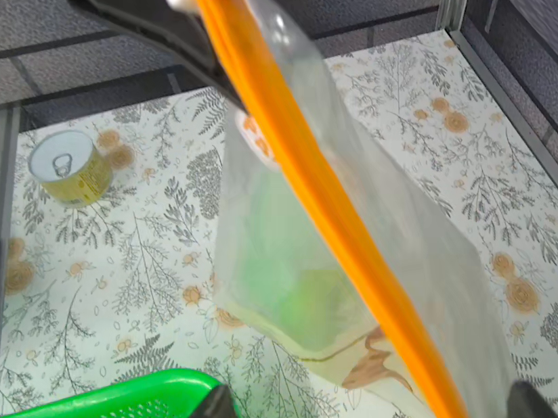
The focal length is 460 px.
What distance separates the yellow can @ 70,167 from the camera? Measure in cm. 61.8 cm
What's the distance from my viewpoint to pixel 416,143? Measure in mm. 654 mm
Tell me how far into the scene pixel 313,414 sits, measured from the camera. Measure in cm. 50.0 cm
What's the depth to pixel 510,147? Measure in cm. 63.2 cm
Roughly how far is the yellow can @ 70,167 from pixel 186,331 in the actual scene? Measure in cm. 24.0 cm
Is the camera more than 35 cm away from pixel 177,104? yes
